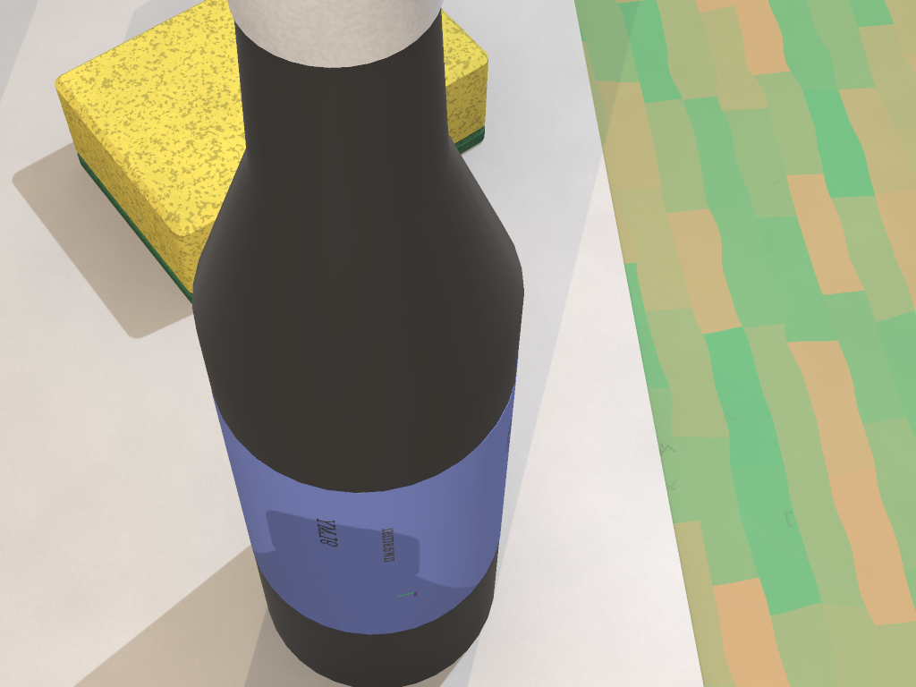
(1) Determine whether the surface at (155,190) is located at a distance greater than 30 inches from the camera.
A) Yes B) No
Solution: B)
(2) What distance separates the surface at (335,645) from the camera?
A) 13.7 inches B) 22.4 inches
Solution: A)
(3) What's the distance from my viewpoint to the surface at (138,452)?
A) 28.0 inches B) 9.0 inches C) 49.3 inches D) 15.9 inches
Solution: D)
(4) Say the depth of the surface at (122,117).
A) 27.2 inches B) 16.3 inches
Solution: B)
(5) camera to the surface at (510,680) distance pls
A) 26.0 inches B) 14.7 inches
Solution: B)
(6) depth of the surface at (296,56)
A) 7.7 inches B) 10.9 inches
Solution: A)
